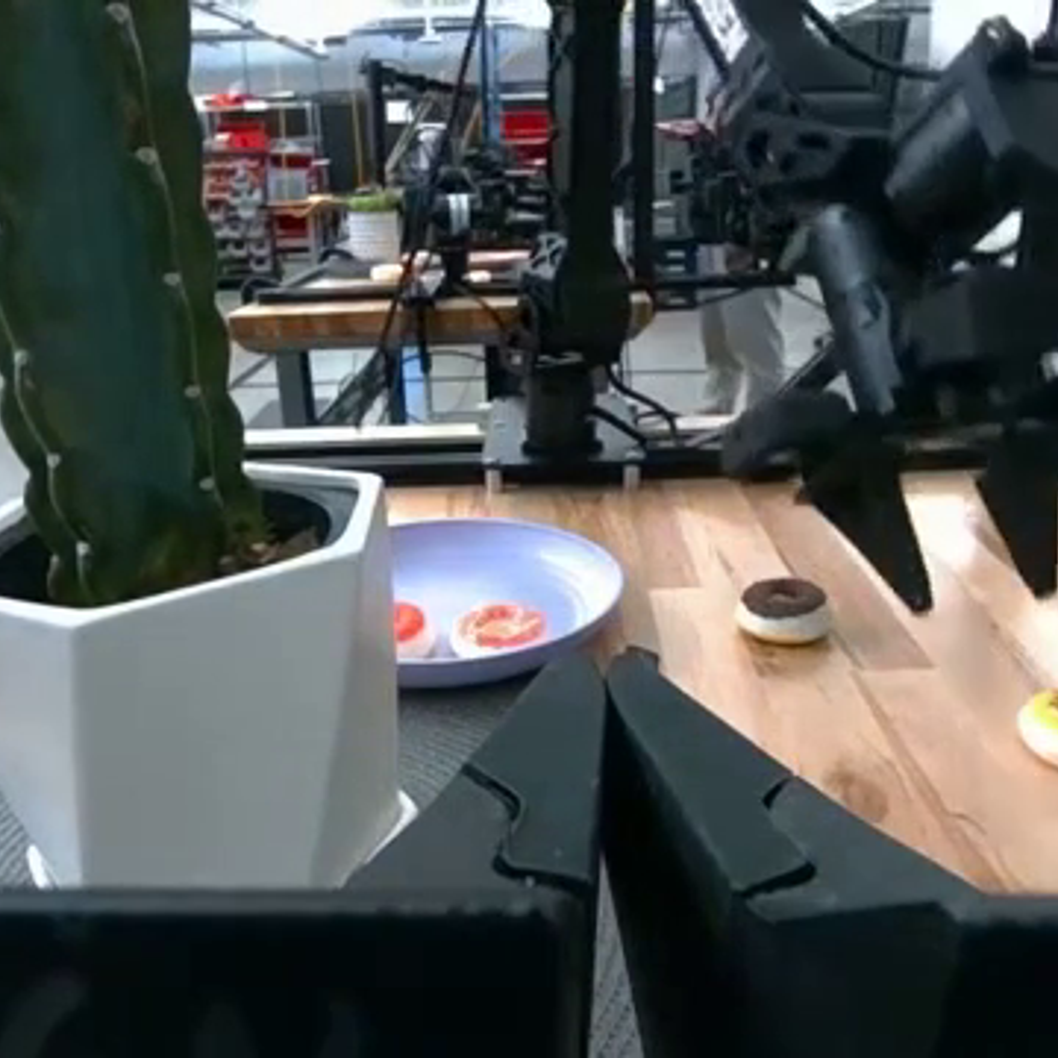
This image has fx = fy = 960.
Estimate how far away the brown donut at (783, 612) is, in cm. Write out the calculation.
Real size ≈ 4.7 cm
Opposite edges: (736, 611), (830, 611)
Size in pixels = 830 − 736 = 94 px
Depth = focal length × real size ÷ size in pixels = 960 × 4.7 ÷ 94 = 48.0 cm
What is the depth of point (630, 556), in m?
0.596
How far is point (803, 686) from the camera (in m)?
0.443
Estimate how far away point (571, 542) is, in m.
0.569
